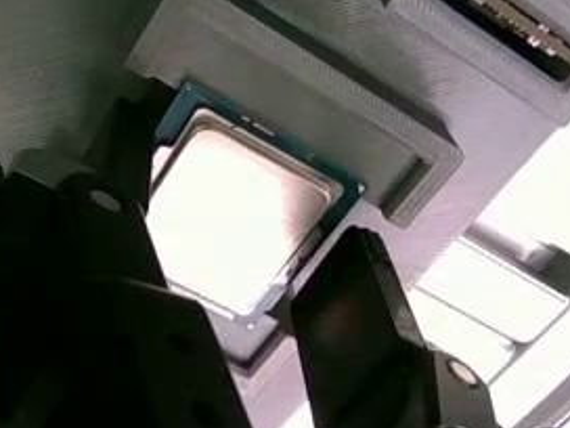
(1) Estimate depth: the spot at column 541, row 217. A rough figure will do.
Solution: 0.18 m
(2) Which is more close to camera, the spot at column 286, row 34 or the spot at column 468, row 225?
Solution: the spot at column 286, row 34
(3) Give me the range from the camera to the cpu at column 242, row 208. A rough figure will do.
Solution: 0.15 m
(4) Estimate the camera's range to the spot at column 122, row 288. A rough figure will do.
Solution: 0.09 m
